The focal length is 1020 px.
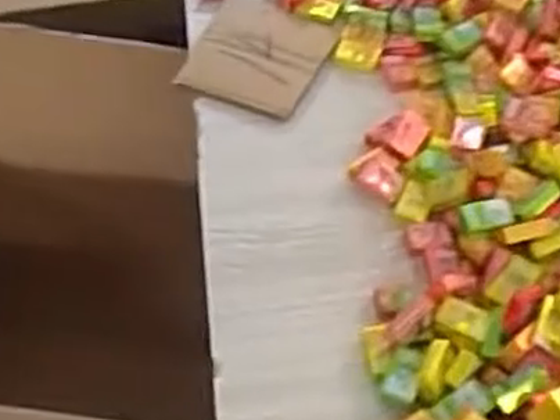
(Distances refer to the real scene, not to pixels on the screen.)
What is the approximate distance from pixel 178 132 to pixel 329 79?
0.414m

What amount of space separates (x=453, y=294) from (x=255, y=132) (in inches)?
6.68

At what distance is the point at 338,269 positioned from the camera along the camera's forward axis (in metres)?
0.535

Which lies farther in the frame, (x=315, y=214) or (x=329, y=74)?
(x=329, y=74)

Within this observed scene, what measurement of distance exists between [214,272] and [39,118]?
22.55 inches

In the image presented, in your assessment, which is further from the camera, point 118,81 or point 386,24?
point 118,81

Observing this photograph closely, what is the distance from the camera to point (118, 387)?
4.018 ft

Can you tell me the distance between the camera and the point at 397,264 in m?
0.540

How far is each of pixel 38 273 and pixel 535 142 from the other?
793 millimetres

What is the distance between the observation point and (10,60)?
41.53 inches

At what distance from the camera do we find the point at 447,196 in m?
0.548

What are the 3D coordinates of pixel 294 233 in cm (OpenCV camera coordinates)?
(0.8, 1.3, 55.0)

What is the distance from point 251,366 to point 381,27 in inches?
10.10

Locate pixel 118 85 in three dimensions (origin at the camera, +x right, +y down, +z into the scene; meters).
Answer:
(-0.164, -0.127, 1.036)

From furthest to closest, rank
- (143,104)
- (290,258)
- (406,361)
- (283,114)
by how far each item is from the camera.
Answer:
(143,104) > (283,114) > (290,258) > (406,361)

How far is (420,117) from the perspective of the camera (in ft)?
1.963

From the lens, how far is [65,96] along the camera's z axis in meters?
1.046

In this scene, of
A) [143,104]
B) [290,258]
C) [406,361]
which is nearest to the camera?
[406,361]

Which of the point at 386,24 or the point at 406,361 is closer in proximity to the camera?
the point at 406,361

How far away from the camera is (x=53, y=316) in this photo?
48.05 inches

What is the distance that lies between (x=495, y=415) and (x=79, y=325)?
835 millimetres

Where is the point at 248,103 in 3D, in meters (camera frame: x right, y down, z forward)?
(-0.019, -0.064, 0.612)

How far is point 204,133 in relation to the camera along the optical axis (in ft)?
1.970
